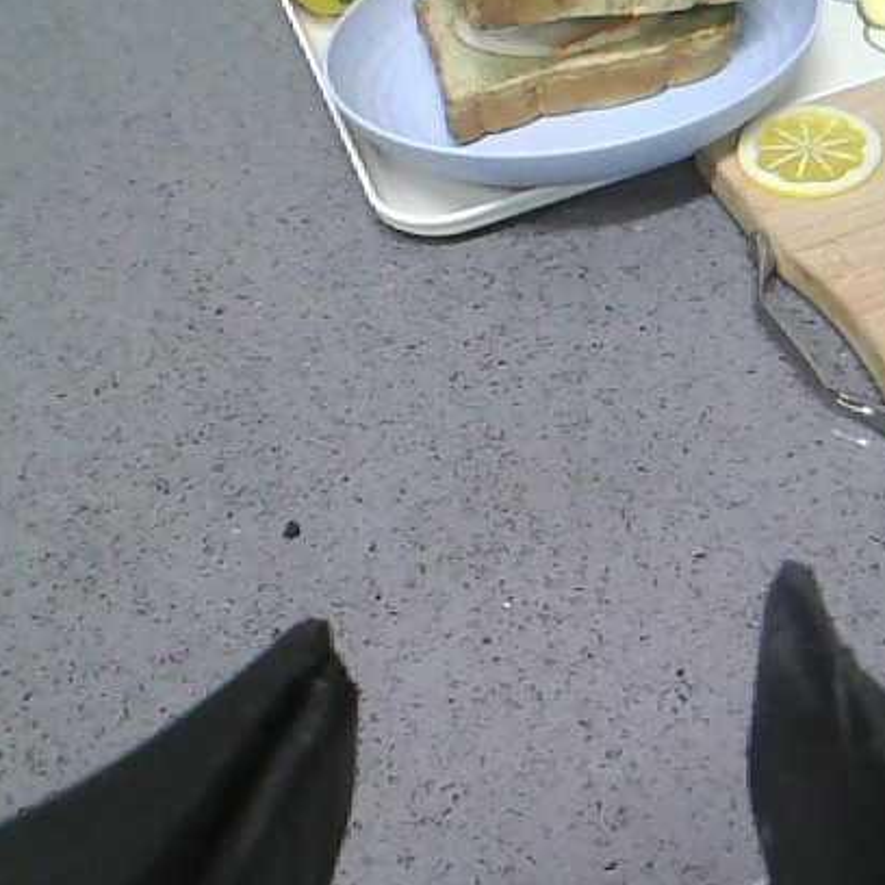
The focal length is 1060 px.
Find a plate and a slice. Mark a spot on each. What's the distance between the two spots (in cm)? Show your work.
Plate: pixel (380, 74), depth ≈ 51.6 cm
Slice: pixel (803, 150), depth ≈ 43.4 cm
Offset across the image ≈ 19.6 cm
Depth offset = 51.6 - 43.4 = 8.2 cm
Total distance = √(offset across the image² + depth offset²) = √(19.6² + 8.2²) = 21.2 cm
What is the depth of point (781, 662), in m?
0.114
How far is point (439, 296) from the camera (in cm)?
43.4
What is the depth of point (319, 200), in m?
0.483
